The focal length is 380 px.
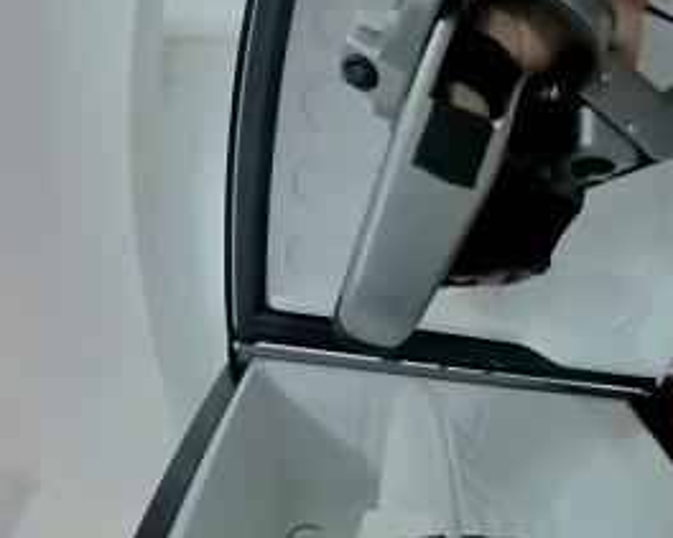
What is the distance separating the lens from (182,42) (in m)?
2.226

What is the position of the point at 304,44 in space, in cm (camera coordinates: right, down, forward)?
(-2.9, -16.3, 27.9)

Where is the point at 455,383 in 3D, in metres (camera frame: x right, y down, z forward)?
(0.113, 0.111, 0.349)

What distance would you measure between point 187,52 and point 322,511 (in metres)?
2.540

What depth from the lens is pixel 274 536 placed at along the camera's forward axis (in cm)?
36.6

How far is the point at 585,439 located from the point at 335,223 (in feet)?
1.194

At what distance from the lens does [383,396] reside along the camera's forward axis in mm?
358

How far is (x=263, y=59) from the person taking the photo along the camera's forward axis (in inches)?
10.89

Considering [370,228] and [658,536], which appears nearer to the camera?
[370,228]

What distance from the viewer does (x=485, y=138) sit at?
0.340ft

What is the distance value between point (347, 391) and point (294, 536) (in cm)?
19.9

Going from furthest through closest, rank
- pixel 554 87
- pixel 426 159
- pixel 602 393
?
pixel 602 393
pixel 554 87
pixel 426 159

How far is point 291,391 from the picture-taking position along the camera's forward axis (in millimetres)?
365

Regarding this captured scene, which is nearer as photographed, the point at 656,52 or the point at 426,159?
the point at 426,159

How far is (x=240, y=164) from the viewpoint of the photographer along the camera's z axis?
302 mm

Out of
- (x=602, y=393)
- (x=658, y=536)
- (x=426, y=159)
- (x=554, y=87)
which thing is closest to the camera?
(x=426, y=159)

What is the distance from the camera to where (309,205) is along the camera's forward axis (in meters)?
0.316

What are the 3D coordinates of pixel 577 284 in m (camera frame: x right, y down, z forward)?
(0.218, 0.007, 0.308)

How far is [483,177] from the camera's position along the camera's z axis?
10.3 cm

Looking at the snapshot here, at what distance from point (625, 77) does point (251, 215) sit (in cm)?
26.3

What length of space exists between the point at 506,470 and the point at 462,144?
0.413m

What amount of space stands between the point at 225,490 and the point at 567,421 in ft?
1.146

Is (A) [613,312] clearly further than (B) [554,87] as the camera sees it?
Yes
